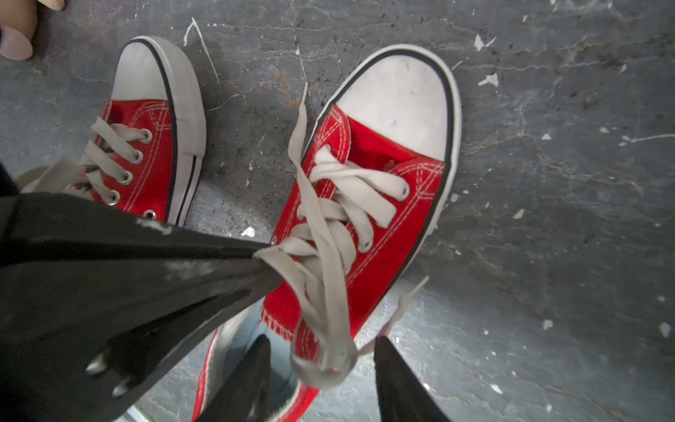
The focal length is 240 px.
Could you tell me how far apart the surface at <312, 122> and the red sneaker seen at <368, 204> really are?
9.4 centimeters
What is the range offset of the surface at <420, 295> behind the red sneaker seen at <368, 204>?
3.8 centimeters
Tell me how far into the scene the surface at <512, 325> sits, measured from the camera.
14.5 centimeters
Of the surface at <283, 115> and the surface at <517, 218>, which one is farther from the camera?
The surface at <283, 115>
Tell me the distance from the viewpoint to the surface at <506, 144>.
14.8 centimeters
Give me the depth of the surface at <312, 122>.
18.5 centimeters
